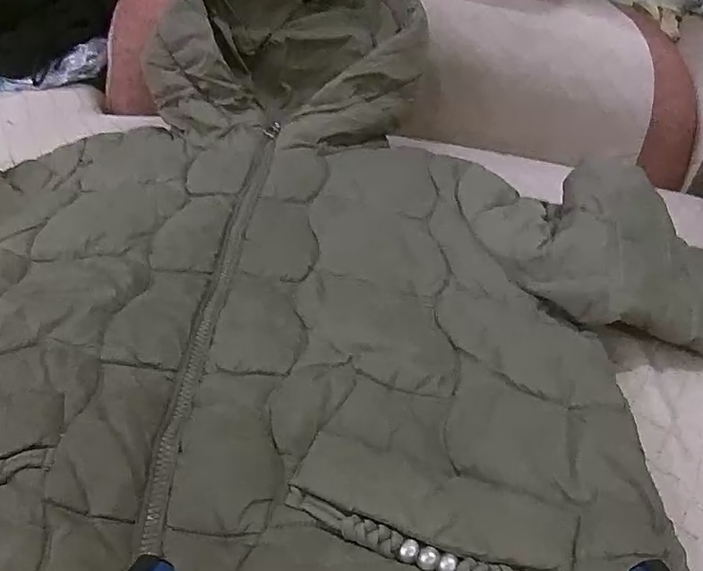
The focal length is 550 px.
point (436, 544) depth from viewpoint (millimeters): 225
measured depth of point (598, 490) (millimeters): 248
point (278, 64) to point (470, 275) straight line (millimeters): 349
more remote of point (470, 275) and point (278, 64): point (278, 64)
range to point (623, 75) (millimeters): 643
